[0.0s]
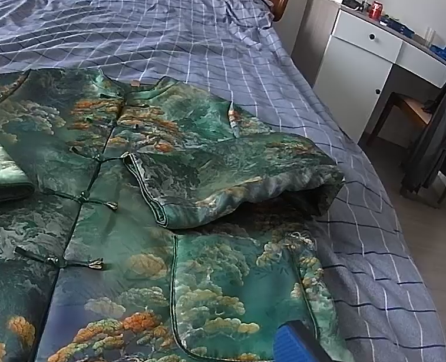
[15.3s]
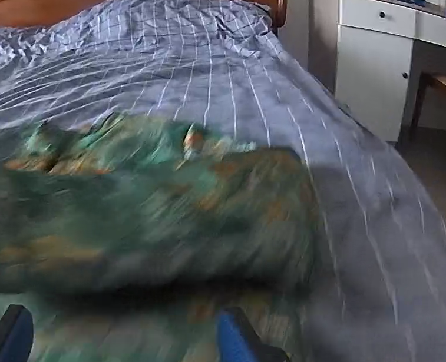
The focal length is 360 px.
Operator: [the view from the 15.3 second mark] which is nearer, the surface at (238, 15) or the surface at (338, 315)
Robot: the surface at (338, 315)
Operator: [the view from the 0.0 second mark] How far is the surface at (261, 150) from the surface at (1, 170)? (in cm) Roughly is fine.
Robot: 34 centimetres
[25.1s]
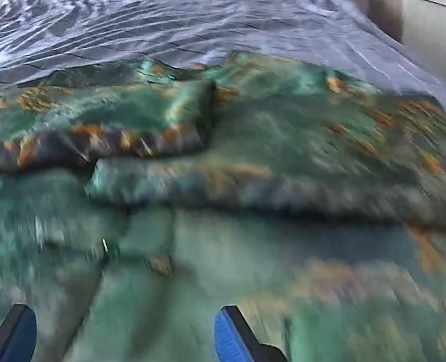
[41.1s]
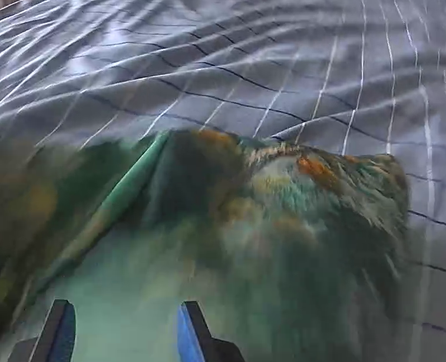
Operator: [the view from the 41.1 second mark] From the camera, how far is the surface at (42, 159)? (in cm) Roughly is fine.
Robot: 19 centimetres
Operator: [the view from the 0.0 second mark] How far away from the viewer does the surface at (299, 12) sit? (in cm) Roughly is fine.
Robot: 204 centimetres
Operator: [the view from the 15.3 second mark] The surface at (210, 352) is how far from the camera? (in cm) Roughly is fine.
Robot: 21 centimetres
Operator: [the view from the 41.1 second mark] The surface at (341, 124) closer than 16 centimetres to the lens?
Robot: no
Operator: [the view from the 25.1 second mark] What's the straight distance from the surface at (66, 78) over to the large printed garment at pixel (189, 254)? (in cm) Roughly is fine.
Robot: 35 centimetres
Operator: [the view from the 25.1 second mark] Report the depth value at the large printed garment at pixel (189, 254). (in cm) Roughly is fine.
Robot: 20 centimetres
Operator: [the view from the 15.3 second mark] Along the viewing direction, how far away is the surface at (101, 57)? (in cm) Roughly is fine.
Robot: 117 centimetres
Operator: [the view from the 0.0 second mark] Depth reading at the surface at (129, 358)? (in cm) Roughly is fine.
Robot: 26 centimetres
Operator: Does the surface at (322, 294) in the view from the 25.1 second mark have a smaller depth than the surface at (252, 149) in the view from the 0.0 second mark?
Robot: yes
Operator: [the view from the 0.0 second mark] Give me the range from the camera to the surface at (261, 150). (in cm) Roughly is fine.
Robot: 52 centimetres
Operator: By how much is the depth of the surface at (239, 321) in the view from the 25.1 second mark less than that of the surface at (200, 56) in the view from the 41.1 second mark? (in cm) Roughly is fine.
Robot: 38 centimetres
